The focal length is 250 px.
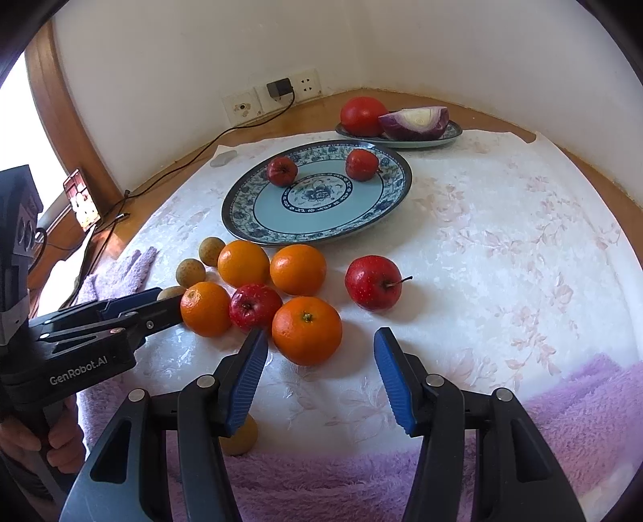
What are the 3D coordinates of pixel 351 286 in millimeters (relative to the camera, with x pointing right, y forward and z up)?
(15, 127, -9)

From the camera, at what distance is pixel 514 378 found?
92mm

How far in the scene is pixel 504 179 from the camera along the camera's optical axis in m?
0.19

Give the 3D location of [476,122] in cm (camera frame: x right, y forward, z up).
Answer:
(27.8, 32.2, 26.5)

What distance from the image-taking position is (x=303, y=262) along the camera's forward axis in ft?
0.45

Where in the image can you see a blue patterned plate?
(273, 217)

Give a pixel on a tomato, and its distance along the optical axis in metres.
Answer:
(364,117), 0.265 metres

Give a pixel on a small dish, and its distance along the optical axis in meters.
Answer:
(450, 135), 0.242 meters

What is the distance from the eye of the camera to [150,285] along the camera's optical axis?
0.20 m

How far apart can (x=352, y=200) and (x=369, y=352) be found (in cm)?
12.8

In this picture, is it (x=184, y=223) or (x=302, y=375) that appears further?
(x=184, y=223)

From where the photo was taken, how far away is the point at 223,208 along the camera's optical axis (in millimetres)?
211

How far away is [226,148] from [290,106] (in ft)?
0.87

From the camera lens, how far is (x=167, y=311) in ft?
0.44

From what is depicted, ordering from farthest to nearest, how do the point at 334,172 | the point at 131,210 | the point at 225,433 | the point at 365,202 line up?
the point at 131,210
the point at 334,172
the point at 365,202
the point at 225,433

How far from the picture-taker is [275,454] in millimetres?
95

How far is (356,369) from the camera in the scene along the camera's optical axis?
119 mm

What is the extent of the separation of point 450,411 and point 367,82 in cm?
80.5

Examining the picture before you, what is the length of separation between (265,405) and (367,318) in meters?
0.07

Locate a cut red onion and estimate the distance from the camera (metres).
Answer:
[416,123], 0.210 metres

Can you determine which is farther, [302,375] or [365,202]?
[365,202]
